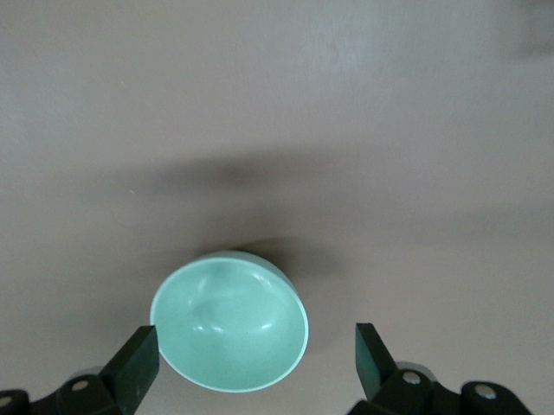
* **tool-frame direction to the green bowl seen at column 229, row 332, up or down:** down
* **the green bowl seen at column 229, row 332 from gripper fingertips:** 7 in
